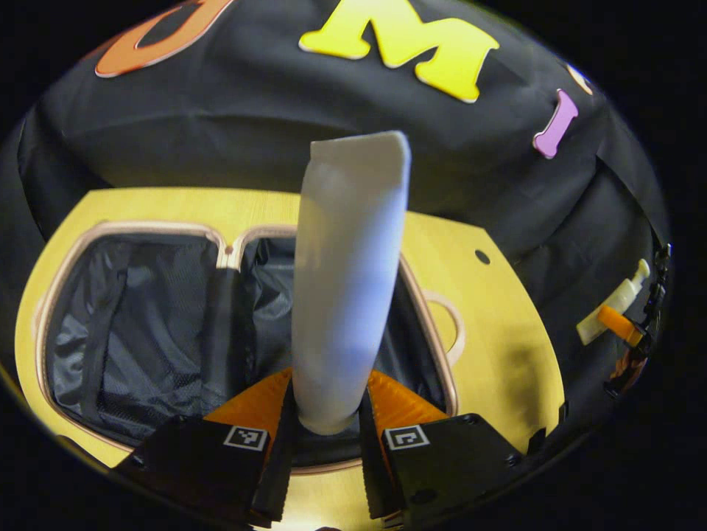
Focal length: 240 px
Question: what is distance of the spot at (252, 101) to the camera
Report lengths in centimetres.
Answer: 24.5 cm

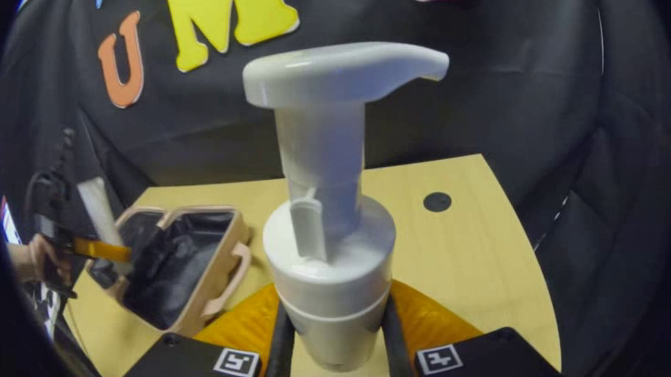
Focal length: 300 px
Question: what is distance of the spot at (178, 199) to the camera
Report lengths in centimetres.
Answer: 83.0 cm

